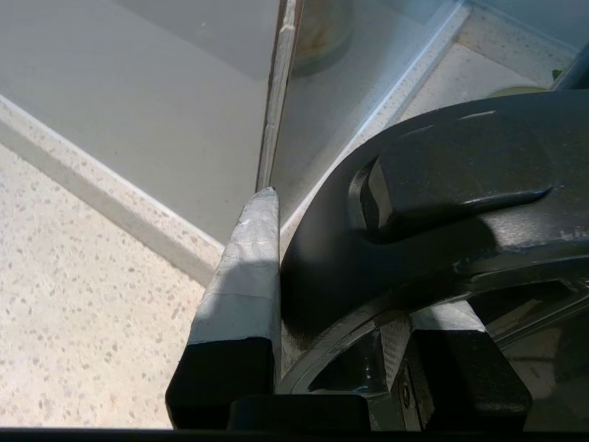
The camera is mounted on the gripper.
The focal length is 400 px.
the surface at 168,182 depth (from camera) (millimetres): 227
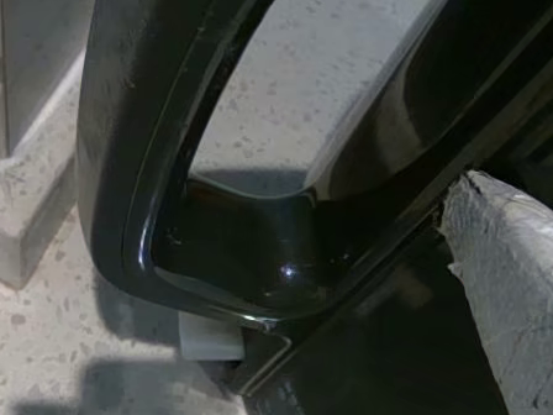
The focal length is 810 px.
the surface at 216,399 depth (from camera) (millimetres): 251
